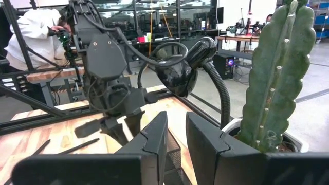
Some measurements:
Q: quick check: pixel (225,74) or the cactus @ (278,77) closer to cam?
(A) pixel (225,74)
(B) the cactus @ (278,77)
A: (B) the cactus @ (278,77)
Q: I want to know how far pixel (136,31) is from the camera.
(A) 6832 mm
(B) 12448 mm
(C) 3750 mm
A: (C) 3750 mm
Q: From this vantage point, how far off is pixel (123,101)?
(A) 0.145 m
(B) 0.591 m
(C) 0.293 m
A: (C) 0.293 m
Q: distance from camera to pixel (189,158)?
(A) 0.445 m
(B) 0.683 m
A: (A) 0.445 m
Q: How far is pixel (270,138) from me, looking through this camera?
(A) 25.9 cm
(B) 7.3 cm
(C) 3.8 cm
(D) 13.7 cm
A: (A) 25.9 cm
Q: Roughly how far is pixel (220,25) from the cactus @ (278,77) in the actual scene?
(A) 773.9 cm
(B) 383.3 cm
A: (B) 383.3 cm
